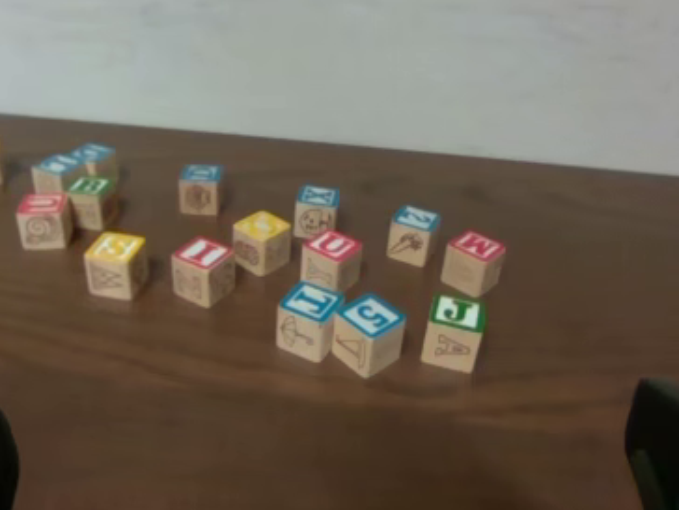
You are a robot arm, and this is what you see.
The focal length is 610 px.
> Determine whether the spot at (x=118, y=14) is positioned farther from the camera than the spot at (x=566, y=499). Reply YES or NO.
YES
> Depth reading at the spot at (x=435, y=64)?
Around 57 cm.
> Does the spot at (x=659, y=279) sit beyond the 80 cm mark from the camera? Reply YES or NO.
NO
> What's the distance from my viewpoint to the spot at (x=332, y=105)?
Estimated at 60 cm.
